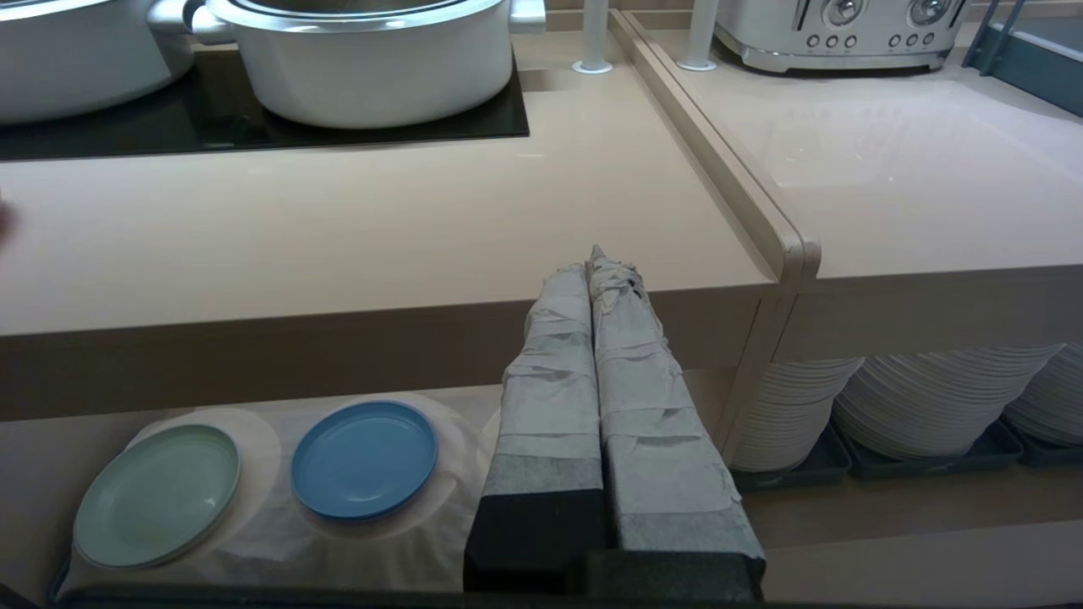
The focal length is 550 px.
Not the length, the width: how wide is the blue plate at (366,451)? Tell me briefly.
=> Just about 0.190 metres.
